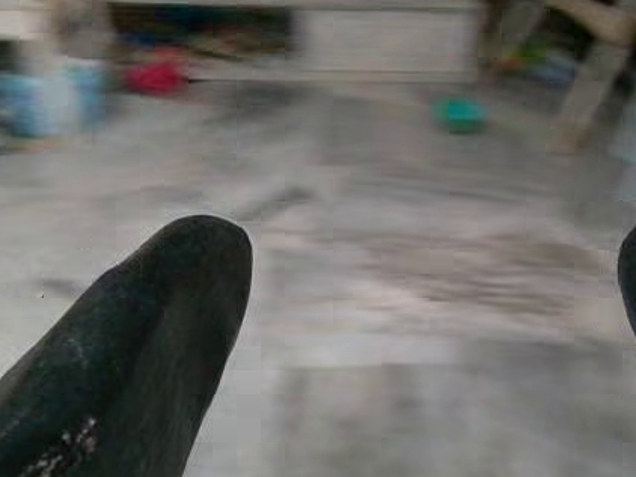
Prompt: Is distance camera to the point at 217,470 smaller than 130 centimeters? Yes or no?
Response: Yes

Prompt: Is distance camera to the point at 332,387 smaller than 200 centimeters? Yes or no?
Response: Yes

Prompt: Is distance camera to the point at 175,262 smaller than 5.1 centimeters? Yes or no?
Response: No

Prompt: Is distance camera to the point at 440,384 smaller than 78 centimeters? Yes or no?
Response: No

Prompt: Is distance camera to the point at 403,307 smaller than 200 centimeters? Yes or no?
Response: Yes

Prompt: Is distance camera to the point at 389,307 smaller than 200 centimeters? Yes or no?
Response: Yes

